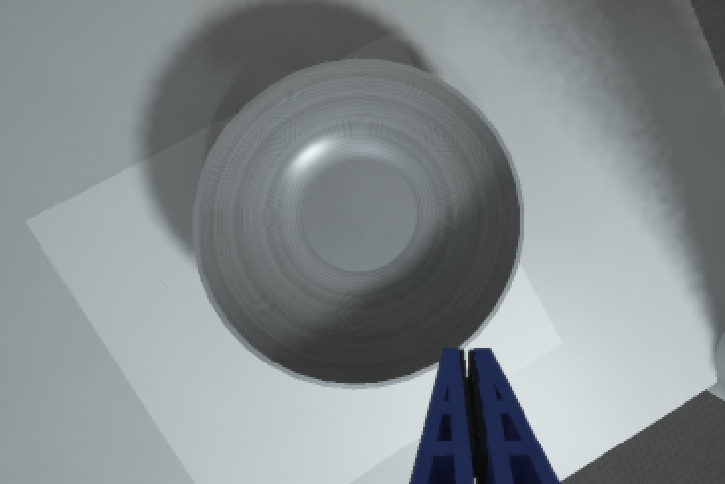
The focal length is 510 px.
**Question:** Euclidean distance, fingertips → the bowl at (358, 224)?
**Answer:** around 9.2 inches

